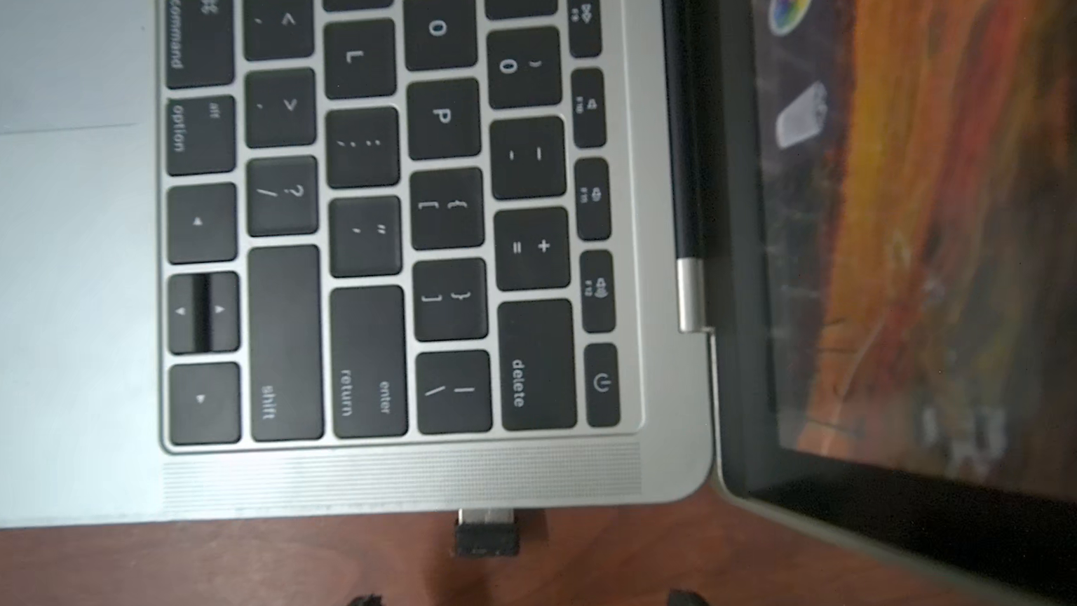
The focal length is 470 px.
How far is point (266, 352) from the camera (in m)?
0.108
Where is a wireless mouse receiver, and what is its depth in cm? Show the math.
Position in the image: (489, 535)
Opposite edges: (455, 533), (519, 533)
Size in pixels = 519 − 455 = 64 px
Actual size ≈ 1.5 cm
Depth = focal length × actual size / size in pixels = 470 × 1.5 / 64 = 11.0 cm
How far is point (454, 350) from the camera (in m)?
0.108
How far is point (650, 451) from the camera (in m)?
0.107
